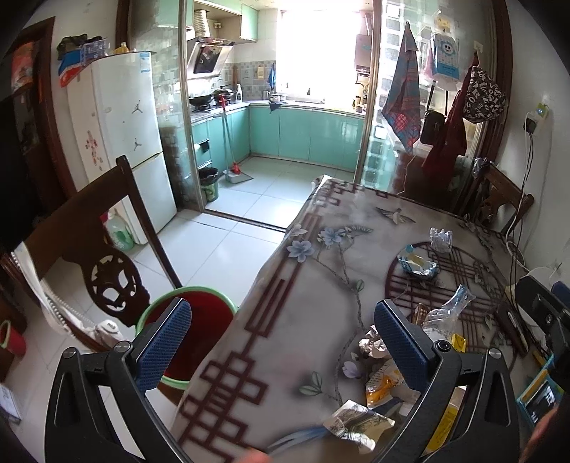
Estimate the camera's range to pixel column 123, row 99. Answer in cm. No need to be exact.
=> ~93 cm
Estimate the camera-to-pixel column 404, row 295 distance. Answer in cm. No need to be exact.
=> ~38 cm
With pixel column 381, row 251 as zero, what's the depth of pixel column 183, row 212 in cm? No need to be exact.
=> ~137 cm
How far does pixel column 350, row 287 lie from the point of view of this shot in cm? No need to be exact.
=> ~40 cm
